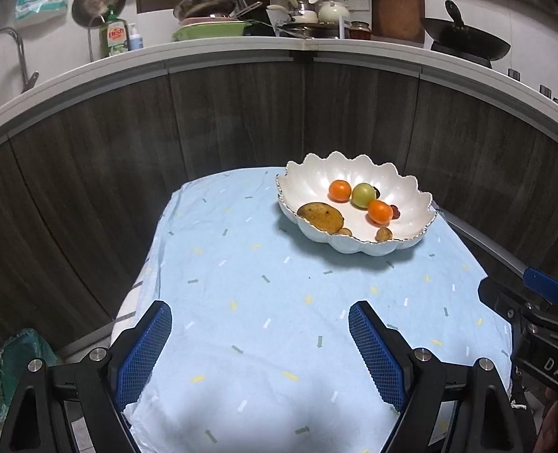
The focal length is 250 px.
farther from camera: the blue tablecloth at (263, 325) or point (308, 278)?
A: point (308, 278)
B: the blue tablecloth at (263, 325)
A
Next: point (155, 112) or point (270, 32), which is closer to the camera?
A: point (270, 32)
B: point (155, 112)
B
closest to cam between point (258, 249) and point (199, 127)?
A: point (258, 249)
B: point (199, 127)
A
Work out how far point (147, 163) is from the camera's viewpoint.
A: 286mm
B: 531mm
B
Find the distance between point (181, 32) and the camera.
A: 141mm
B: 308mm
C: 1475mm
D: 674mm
D
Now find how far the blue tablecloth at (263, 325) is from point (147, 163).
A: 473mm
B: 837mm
A
